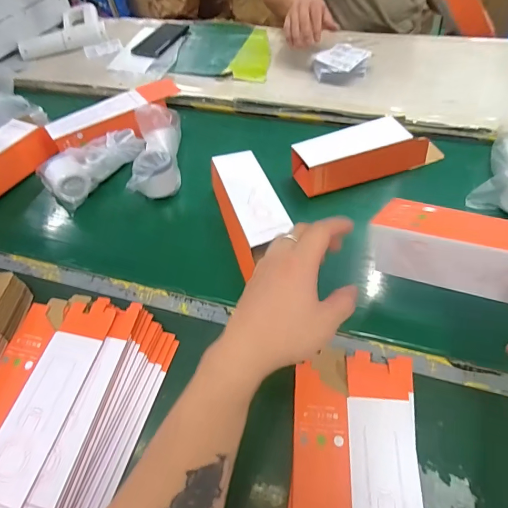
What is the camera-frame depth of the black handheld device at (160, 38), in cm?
91.0
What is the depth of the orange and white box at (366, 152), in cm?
59.2
